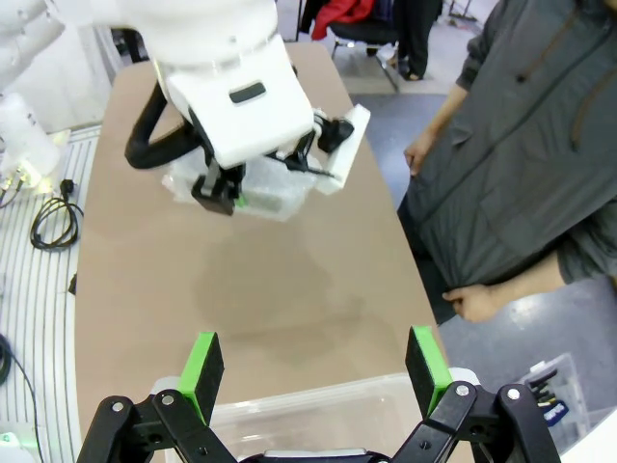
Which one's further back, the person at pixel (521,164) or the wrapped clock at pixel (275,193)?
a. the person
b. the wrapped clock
a. the person

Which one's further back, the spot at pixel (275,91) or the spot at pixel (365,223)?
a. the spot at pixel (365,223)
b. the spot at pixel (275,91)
a. the spot at pixel (365,223)

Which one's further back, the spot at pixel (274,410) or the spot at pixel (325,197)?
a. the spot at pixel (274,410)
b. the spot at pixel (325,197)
b. the spot at pixel (325,197)

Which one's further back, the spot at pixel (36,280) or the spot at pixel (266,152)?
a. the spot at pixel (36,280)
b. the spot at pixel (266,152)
a. the spot at pixel (36,280)

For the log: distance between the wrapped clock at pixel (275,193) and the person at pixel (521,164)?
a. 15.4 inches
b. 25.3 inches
a. 15.4 inches

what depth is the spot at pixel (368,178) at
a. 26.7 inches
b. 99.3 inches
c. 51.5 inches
a. 26.7 inches

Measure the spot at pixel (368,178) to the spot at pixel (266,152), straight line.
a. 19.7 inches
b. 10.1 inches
a. 19.7 inches

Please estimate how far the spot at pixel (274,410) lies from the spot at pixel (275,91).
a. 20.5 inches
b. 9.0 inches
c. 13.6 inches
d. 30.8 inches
c. 13.6 inches

